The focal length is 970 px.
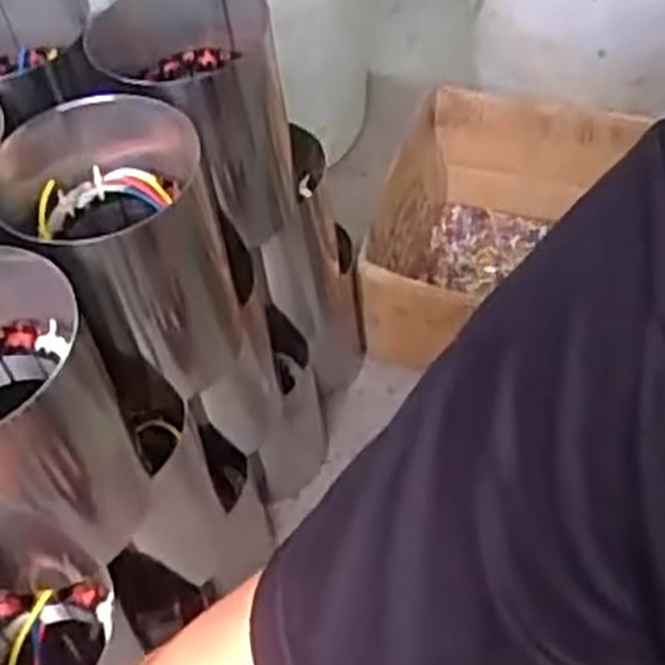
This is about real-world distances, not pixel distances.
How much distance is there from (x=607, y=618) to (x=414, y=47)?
3.926 ft

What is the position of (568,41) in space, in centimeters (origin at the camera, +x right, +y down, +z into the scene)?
(22.9, -28.3, 92.2)

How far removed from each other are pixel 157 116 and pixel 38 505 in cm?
24.3

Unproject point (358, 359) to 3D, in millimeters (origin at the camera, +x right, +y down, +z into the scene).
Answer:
(27, 27, 1004)

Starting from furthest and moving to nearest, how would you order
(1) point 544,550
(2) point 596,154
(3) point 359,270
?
1. (2) point 596,154
2. (3) point 359,270
3. (1) point 544,550

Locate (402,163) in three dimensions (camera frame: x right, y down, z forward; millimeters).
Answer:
(75, -181, 1026)

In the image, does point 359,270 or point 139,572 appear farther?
point 359,270

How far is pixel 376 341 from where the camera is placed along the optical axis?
0.95 meters

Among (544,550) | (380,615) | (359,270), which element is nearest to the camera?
(544,550)

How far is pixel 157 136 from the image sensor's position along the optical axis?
61.0 centimetres

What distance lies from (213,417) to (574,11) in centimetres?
51.1

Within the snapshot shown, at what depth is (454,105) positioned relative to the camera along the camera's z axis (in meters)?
1.04

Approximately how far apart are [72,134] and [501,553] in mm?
419

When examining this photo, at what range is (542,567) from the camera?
0.904 feet

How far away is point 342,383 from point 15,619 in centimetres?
45.6

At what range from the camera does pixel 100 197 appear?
0.61 m

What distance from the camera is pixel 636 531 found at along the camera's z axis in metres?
0.26

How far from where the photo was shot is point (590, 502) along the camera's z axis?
26.3 centimetres

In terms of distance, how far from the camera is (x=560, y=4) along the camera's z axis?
35.23 inches

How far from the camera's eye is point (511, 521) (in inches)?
10.91

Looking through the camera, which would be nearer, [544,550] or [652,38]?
[544,550]

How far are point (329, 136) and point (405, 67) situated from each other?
0.26m
